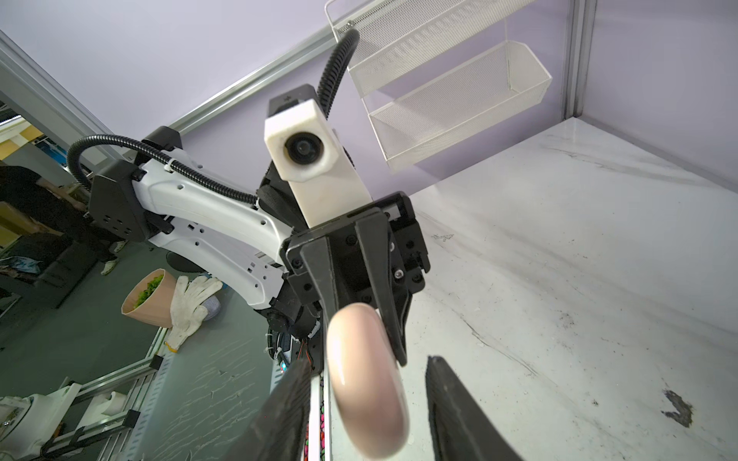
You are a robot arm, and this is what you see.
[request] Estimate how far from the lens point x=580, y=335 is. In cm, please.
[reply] 36.0 cm
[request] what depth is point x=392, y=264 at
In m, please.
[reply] 0.173 m
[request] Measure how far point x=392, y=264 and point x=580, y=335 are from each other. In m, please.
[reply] 0.361 m
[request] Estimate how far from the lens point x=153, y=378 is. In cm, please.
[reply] 67.2 cm
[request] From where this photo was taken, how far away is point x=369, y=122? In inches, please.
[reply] 24.2 in
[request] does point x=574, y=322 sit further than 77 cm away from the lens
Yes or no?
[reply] no
